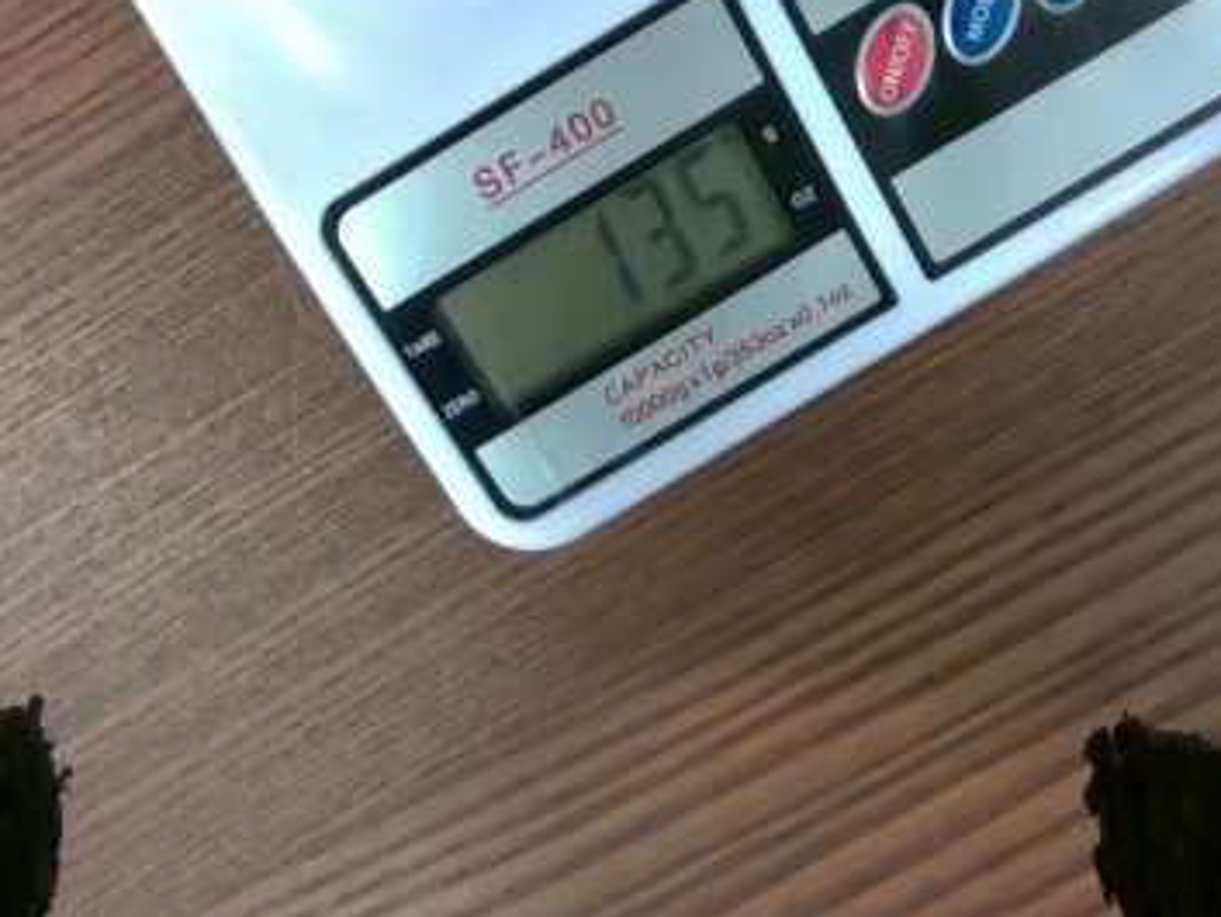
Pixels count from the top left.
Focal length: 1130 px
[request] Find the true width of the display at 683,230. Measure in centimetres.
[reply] 2.0 cm.
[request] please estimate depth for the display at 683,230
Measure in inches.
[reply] 6.4 in.
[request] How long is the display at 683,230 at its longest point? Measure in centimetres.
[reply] 5.0 cm.
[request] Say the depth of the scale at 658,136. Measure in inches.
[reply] 6.3 in.
